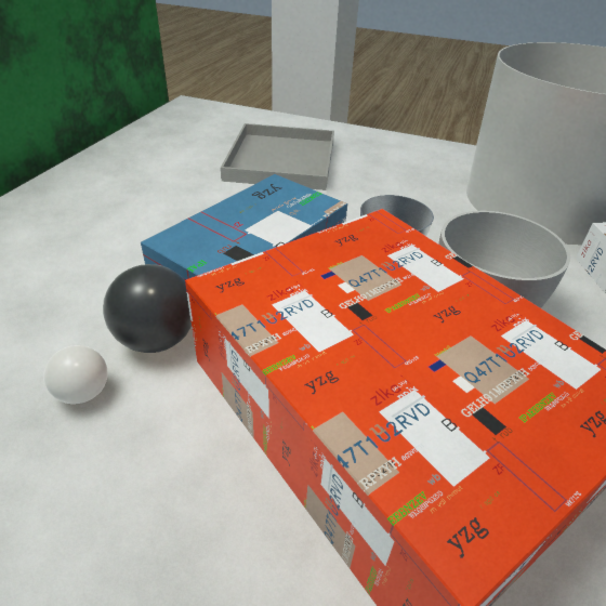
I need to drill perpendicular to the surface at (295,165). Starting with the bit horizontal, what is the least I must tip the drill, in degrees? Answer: 90 deg
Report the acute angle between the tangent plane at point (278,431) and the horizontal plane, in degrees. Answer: 90 deg
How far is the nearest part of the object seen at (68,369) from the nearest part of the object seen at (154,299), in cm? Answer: 1.6 centimeters
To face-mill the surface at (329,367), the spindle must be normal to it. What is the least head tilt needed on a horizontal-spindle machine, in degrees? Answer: 90 deg
